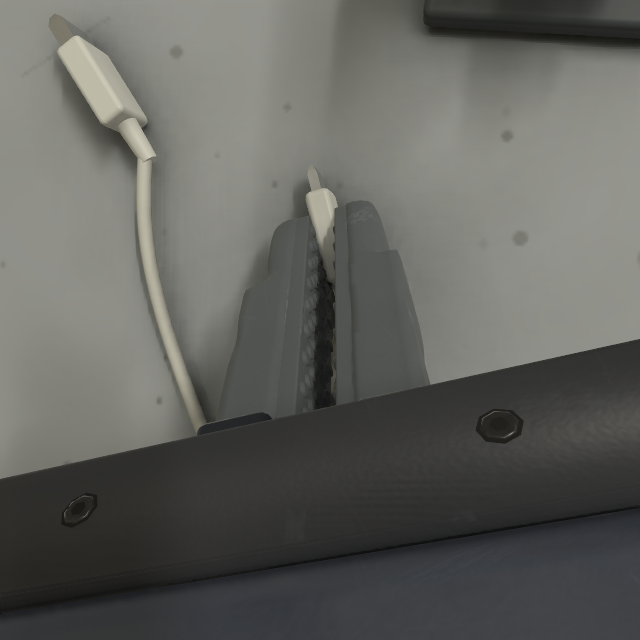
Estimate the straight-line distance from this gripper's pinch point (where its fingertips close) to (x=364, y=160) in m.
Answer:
0.025

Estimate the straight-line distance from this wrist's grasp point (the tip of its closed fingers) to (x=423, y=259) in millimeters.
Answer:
25

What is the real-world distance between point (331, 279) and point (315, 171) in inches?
1.11

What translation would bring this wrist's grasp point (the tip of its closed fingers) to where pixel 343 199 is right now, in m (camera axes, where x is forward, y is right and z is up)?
(0.005, 0.003, 0.013)

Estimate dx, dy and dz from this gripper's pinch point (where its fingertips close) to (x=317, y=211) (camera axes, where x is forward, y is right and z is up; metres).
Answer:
(-0.007, -0.004, 0.007)

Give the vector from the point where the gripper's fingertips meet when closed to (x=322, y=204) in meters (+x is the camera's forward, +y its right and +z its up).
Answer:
(-0.008, -0.003, 0.009)

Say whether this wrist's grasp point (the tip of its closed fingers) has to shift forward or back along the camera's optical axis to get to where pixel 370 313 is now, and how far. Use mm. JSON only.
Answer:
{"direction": "back", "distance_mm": 49}

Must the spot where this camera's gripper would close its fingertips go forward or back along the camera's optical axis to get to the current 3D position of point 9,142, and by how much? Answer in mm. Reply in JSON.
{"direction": "forward", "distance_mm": 20}

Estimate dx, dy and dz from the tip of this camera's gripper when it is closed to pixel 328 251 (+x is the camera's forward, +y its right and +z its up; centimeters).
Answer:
(-0.7, -0.1, -0.3)

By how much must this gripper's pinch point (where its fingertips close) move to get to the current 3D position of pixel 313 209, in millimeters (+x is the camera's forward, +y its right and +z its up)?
(-7, -5, 8)

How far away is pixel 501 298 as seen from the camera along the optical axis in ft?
0.509

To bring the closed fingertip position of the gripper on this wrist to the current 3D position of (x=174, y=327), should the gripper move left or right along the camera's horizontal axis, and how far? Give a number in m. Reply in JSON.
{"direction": "left", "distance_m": 0.047}

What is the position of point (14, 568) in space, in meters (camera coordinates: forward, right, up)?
(0.066, -0.035, -0.028)

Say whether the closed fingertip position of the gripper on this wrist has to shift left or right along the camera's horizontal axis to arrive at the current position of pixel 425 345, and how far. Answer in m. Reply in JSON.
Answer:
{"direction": "right", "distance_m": 0.026}

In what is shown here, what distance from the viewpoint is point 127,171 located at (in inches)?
6.67

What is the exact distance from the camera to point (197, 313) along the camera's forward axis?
17.0 cm

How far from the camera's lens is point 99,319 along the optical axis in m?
0.175

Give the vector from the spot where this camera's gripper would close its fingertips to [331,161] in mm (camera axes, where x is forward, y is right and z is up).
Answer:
(5, 0, 23)
